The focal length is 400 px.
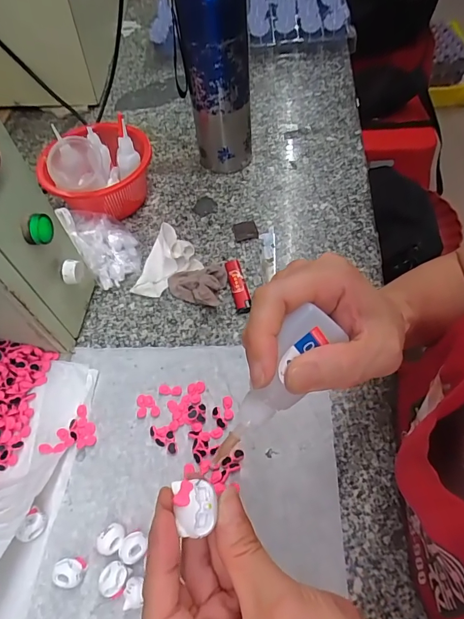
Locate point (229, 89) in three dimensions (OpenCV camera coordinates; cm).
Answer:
(-0.4, -27.6, 51.7)

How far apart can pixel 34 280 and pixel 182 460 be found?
228 mm

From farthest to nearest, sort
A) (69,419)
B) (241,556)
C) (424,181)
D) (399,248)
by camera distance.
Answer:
(424,181) → (399,248) → (69,419) → (241,556)

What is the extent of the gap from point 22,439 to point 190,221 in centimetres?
34.1

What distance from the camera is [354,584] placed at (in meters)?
0.325

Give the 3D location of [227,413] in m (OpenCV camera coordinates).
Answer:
(-0.005, 0.107, 0.411)

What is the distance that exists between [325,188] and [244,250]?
15.9 centimetres

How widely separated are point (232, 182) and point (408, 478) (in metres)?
0.488

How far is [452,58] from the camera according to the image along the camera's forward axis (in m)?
1.811

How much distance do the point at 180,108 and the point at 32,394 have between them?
0.549 meters

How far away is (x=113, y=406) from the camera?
1.393 ft

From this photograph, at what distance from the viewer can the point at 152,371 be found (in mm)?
443

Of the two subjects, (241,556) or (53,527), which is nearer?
(241,556)

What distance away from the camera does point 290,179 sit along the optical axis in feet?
1.973

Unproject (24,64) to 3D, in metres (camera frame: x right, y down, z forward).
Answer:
(-0.352, -0.414, 0.699)

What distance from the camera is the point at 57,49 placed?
2.279 ft

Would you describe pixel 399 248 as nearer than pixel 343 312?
No

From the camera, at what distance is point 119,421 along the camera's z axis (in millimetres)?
416

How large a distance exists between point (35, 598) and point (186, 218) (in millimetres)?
455

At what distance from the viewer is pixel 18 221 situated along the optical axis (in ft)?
1.188

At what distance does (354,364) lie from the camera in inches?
7.19

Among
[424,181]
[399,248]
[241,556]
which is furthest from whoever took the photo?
[424,181]
